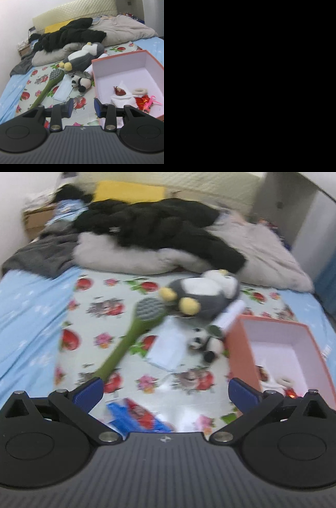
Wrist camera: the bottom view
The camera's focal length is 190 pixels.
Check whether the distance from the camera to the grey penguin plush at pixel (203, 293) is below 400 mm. no
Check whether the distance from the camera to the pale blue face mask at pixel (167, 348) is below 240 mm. no
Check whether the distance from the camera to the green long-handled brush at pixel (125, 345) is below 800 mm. yes
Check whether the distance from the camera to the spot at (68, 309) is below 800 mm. yes
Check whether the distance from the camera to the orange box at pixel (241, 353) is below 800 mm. yes
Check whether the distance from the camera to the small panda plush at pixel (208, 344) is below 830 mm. yes
